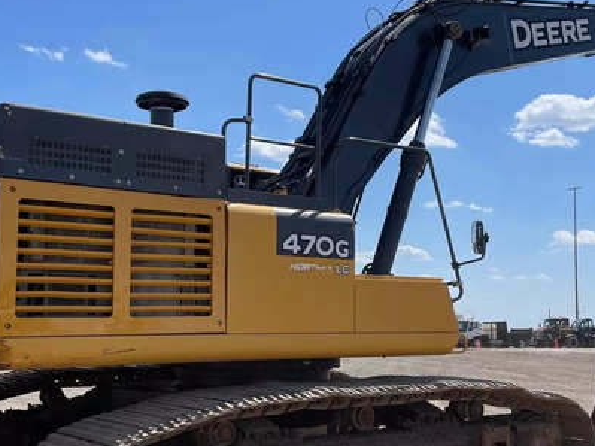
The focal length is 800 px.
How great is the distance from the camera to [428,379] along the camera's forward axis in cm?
653

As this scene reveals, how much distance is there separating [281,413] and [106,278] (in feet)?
5.32

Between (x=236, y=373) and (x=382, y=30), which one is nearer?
(x=236, y=373)

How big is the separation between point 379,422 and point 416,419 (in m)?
0.34

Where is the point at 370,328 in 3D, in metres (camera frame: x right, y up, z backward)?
(0.55, -0.81, -6.06)

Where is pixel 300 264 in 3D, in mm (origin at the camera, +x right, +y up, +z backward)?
(21, -301, -5726)

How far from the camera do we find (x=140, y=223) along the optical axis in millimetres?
5182

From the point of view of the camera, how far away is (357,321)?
5.99m

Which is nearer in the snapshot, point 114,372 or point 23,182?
point 23,182

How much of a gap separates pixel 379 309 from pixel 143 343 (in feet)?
6.39

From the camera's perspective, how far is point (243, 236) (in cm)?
550

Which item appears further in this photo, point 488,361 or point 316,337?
point 488,361

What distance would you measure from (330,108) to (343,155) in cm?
65

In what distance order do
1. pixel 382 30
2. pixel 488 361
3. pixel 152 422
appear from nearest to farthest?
pixel 152 422, pixel 382 30, pixel 488 361

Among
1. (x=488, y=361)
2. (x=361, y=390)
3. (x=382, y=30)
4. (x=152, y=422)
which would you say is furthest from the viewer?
(x=488, y=361)

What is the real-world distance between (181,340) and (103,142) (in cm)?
136

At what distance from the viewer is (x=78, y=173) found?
16.4ft

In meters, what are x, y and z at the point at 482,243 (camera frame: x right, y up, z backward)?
(1.49, -0.17, -6.45)

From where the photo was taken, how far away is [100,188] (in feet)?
16.5

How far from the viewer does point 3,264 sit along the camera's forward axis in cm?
463

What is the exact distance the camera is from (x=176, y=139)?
17.8 feet

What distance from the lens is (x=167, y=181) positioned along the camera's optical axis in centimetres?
533

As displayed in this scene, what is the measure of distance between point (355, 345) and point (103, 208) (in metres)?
2.13
